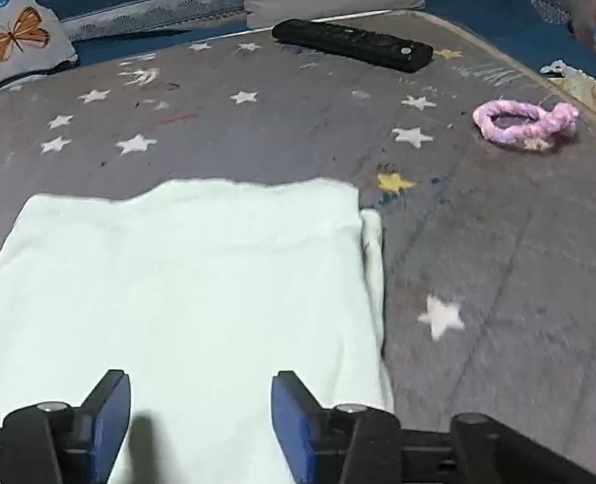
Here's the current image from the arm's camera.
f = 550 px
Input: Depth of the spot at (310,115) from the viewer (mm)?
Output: Roughly 392 mm.
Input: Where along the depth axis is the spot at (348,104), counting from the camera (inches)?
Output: It's 15.9 in away.
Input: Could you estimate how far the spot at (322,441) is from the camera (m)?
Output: Around 0.097 m.
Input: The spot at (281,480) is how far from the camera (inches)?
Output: I'd say 5.7 in.
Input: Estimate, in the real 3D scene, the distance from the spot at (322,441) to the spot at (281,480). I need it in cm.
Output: That's roughly 5.8 cm.
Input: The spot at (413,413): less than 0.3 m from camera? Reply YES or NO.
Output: YES
